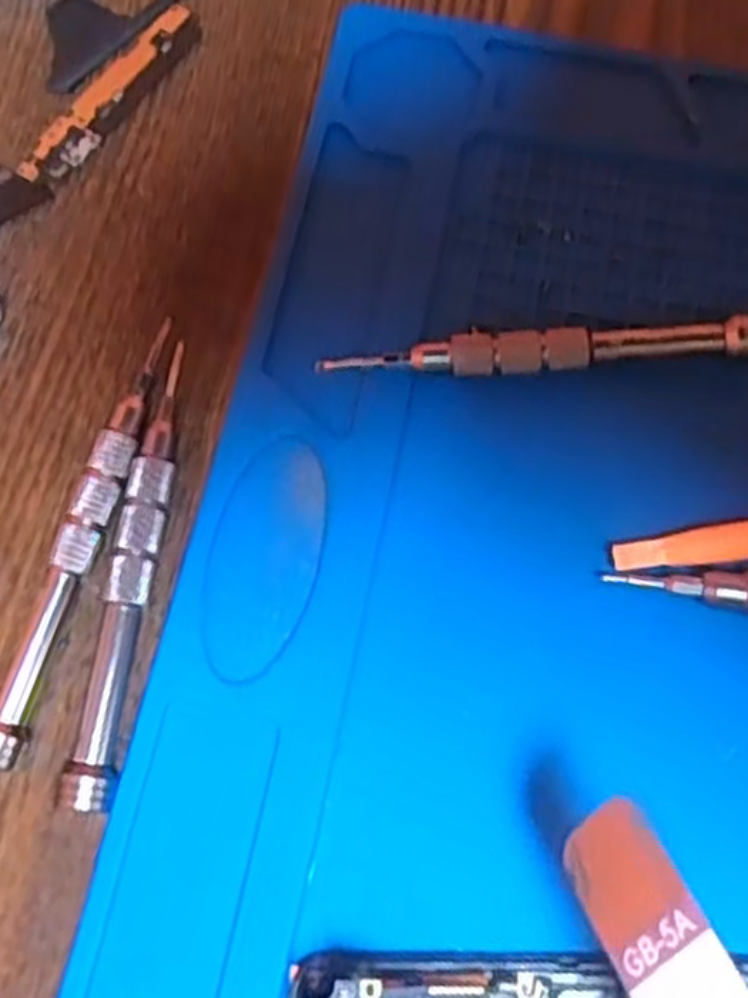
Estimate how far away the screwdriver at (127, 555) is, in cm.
22.2
